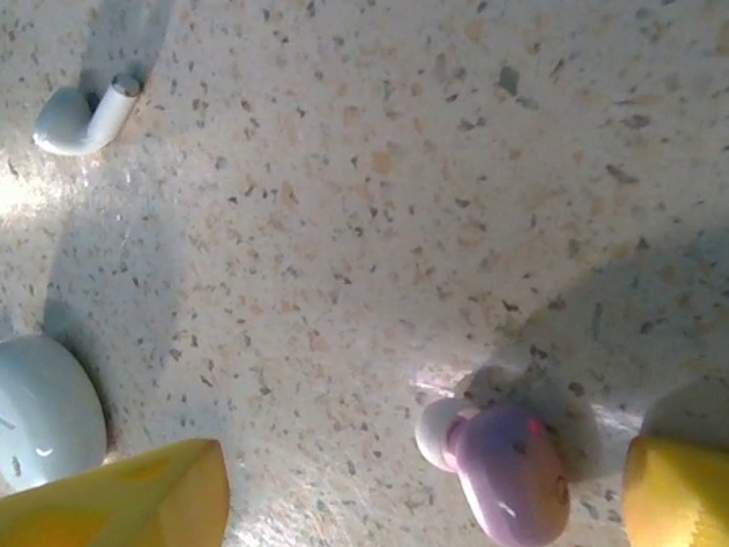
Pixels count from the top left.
Which thirds line would the white earbud near 67,130 have to cross the centre of the frame to reach: right or left?

right

If the white earbud near 67,130 were pushed straight away from the purple earbud near 500,452, which way would it move from the camera's view, left or right?

left

Sorting items by how far they are from the camera, closest first, does the white earbud near 67,130 come after the purple earbud near 500,452?

yes

Pulled directly away from the camera, would the purple earbud near 500,452 lead the way ahead of the white earbud near 67,130?

no

If this image were a map with north pointing down, which of the white earbud near 67,130 or the purple earbud near 500,452 would lie further north?

the purple earbud

